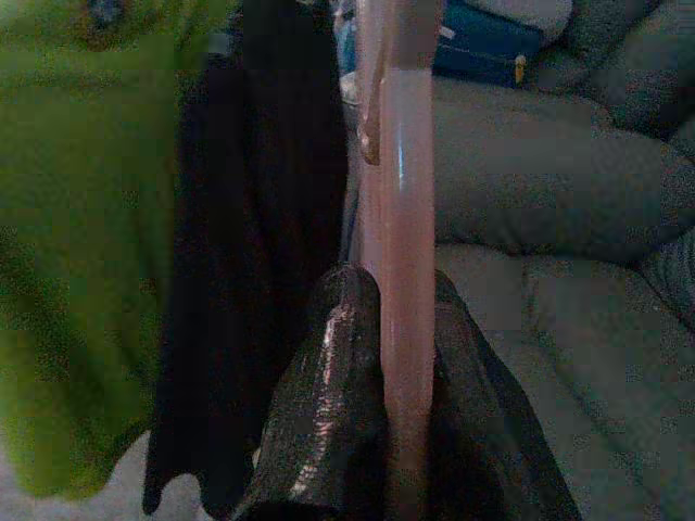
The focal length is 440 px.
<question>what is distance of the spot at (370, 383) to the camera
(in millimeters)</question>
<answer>60 millimeters</answer>
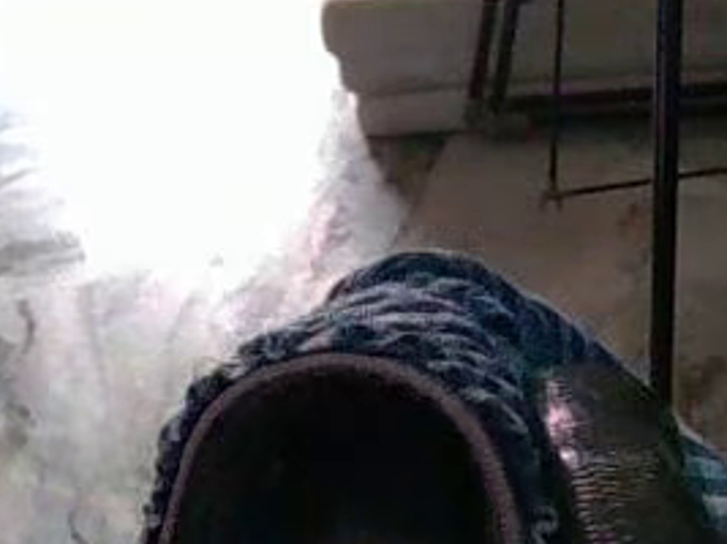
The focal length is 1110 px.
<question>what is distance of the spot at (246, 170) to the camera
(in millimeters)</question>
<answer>1353 millimeters</answer>
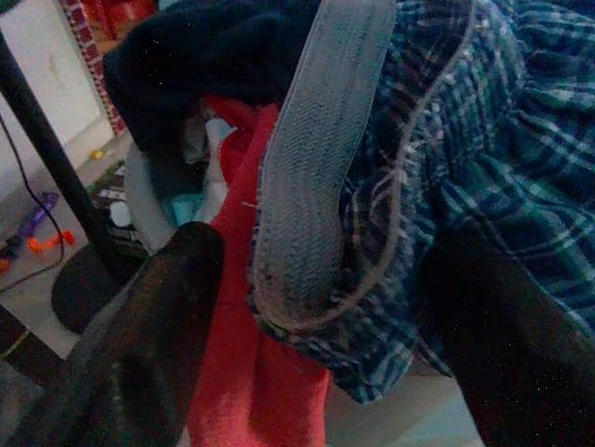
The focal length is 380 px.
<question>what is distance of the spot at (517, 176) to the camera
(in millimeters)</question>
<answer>96 millimeters</answer>
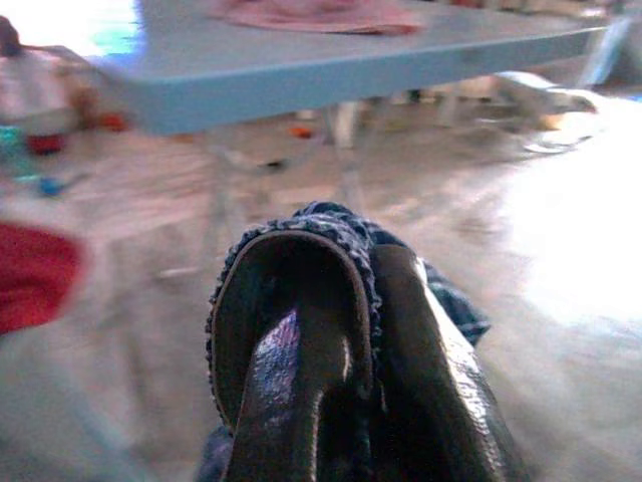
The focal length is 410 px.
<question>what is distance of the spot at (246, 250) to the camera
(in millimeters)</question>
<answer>77 millimeters</answer>
